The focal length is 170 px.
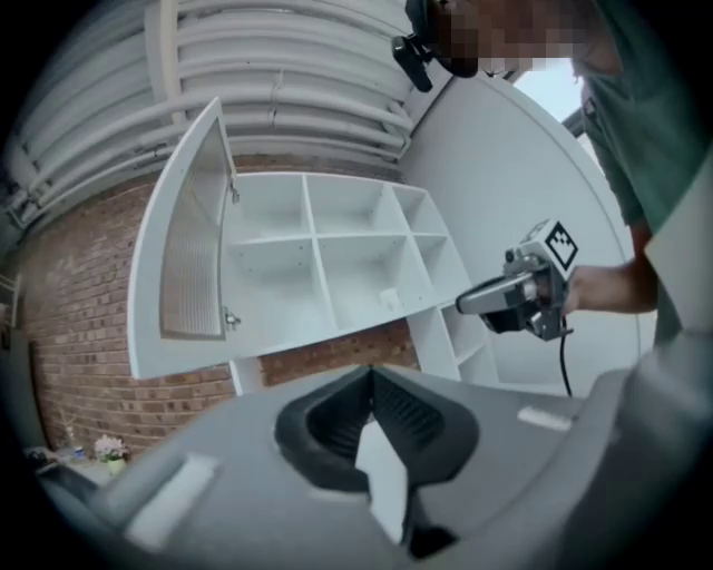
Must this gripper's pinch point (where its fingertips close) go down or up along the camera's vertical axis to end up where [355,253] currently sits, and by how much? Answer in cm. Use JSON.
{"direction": "up", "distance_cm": 20.1}

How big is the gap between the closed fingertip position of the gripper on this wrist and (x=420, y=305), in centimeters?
64.9

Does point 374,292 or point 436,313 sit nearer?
point 436,313

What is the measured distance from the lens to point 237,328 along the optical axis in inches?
17.58

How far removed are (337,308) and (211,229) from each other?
58.6cm

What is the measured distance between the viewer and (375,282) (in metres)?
0.911

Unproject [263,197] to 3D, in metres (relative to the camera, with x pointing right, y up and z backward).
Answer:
(-0.476, 0.418, -0.689)

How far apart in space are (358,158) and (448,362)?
167.5cm

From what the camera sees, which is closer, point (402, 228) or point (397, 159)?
point (402, 228)

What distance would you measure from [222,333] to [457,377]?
2.791 feet

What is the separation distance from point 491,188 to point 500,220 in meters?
0.240

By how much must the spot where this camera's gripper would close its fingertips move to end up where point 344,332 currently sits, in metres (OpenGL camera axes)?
(-0.063, -0.099, -0.406)

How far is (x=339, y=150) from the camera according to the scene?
118.0 cm

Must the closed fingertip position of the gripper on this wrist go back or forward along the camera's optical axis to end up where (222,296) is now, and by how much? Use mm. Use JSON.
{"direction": "forward", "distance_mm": 274}

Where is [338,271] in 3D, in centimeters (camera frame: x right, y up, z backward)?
(-12.3, 6.7, -85.0)

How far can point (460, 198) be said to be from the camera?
1.111 m

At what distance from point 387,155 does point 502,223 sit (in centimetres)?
110.3

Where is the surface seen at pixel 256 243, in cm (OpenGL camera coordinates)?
(-35.5, 13.8, -50.3)

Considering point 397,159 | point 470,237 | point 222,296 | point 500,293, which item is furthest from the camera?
point 397,159

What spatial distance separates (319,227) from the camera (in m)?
0.876

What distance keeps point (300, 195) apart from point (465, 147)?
50.50 inches

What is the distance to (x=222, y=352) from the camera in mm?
317

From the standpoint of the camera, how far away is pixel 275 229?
0.792 m

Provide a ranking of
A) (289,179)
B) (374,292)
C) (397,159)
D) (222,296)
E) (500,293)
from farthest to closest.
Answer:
(397,159) → (374,292) → (289,179) → (222,296) → (500,293)

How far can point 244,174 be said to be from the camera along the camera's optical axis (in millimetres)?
557

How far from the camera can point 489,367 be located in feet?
2.383

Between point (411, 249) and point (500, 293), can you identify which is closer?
point (500, 293)
